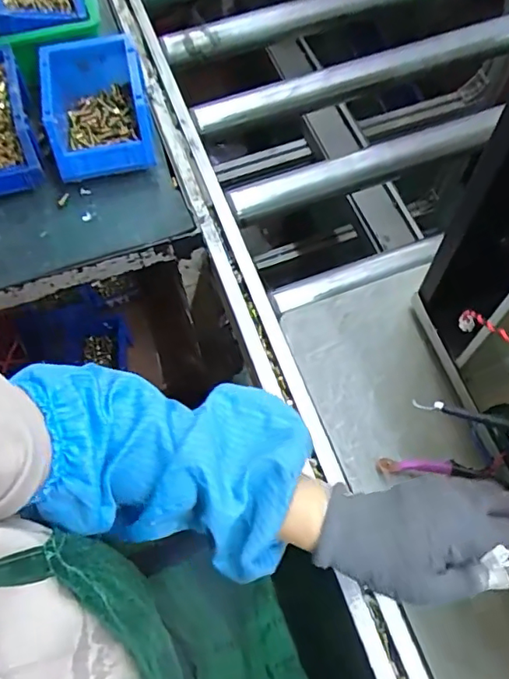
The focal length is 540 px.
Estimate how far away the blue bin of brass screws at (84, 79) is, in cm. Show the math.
Edges: (81, 40), (108, 176)
Physical span: about 15.8 cm
Apparent span = sqrt((108 - 81)^2 + (176 - 40)^2) = 139 px
Distance = focal length * physical span / apparent span = 540 * 15.8 / 139 = 61.4 cm
